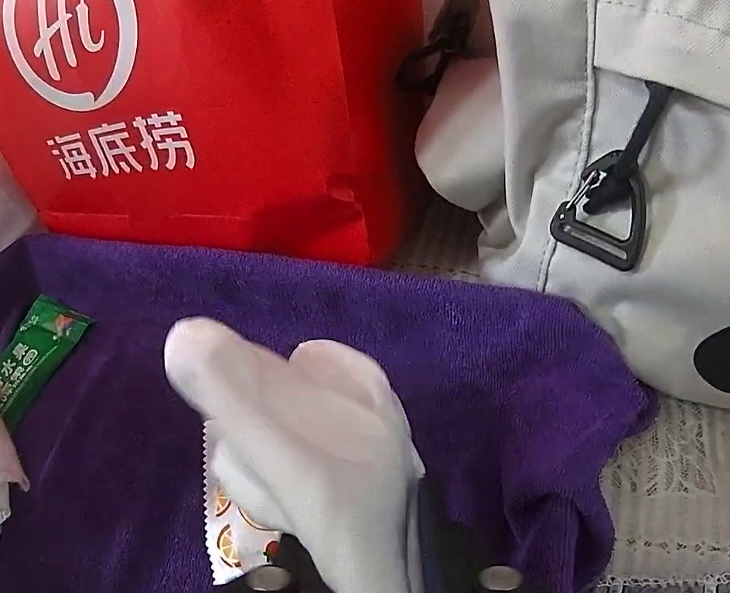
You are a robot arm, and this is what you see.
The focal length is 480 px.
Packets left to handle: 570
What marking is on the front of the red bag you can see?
It has a white circle with "Hi" inside and the Chinese characters 海底捞 below it.
What's the depth of the point at pixel x=312, y=412 in this frame? Roughly is fine.
Approximately 4 inches
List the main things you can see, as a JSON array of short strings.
["red paper bag", "pale grey bag with a black clip", "purple towel", "green packet", "white packet with orange slice pictures", "cream lace cloth"]
What's the depth of the point at x=340, y=48 in this frame? Roughly is fine.
Approximately 6 inches
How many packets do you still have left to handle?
570 packets
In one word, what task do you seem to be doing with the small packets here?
Packing
From the camera, how far is the green snack packet at pixel x=42, y=342? Roughly is fine.
Approximately 9 inches
